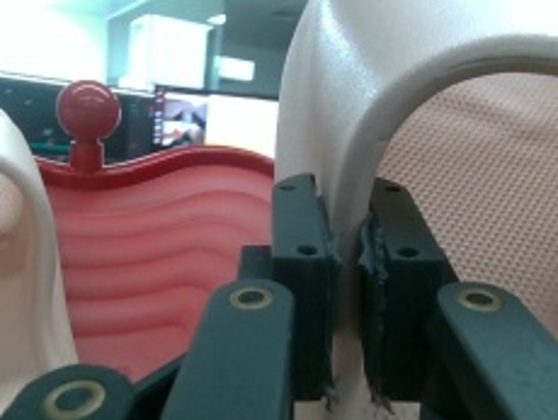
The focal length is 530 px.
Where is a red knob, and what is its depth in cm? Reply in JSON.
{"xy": [88, 110], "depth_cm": 27.2}
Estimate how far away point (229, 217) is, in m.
0.31
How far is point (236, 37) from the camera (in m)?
3.90
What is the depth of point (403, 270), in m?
0.08
